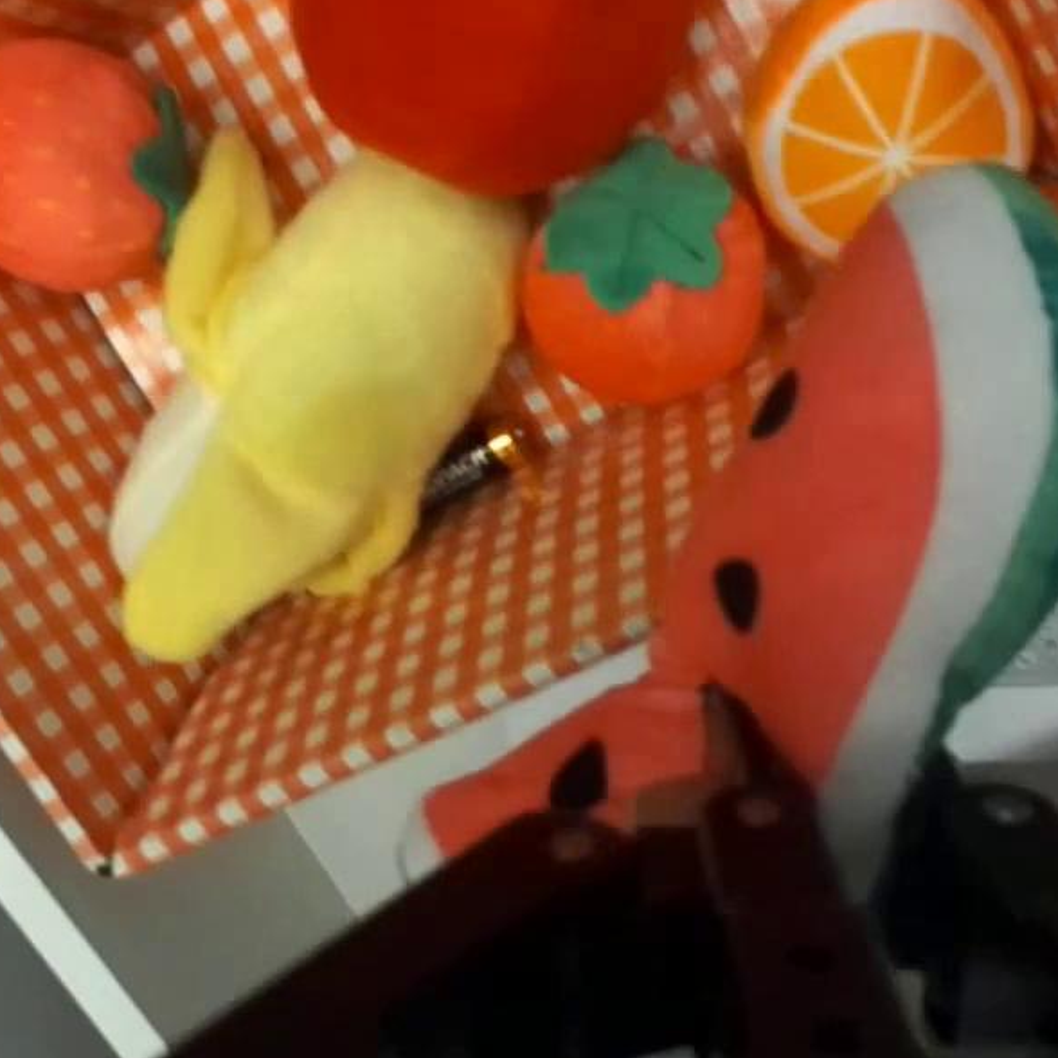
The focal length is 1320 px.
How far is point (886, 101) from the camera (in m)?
0.25
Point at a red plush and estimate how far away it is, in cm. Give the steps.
Location: (490, 45)
Endpoints: (304, 65), (684, 65)
Size in the image = 684 - 304 = 380 px
Physical size ≈ 7.3 cm
Depth = focal length × physical size / size in the image = 1320 × 7.3 / 380 = 25.4 cm
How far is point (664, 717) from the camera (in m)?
0.15
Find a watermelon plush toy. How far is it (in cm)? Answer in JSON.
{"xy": [905, 508], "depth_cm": 12.4}
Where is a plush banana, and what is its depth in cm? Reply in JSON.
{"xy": [339, 319], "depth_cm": 27.5}
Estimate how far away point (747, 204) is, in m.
0.27
